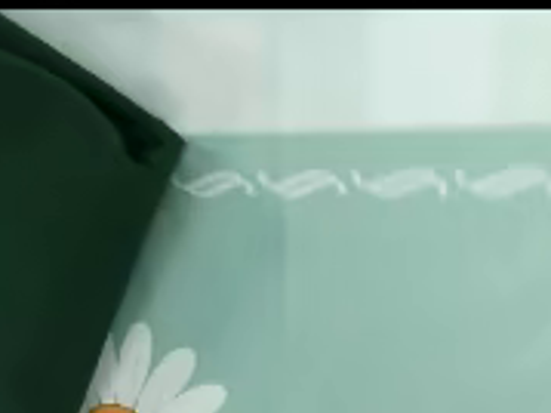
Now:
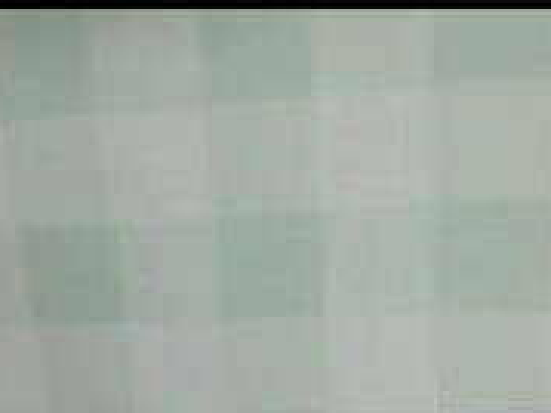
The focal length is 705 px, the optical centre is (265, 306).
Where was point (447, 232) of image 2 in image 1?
out of view
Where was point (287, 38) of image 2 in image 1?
out of view
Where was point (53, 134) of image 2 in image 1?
out of view
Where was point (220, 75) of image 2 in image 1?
out of view
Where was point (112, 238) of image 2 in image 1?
out of view
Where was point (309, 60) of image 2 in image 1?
out of view
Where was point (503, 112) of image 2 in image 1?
out of view
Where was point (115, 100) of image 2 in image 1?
out of view
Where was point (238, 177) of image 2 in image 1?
out of view
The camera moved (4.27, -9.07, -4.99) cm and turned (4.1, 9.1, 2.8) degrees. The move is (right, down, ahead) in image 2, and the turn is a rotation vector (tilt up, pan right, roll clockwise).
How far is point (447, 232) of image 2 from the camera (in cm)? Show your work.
Same point in image 1: out of view, so can't triangulate
Estimated depth ≈ 26.4 cm
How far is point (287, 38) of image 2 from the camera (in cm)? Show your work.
Same point in image 1: out of view, so can't triangulate
Estimated depth ≈ 25.4 cm
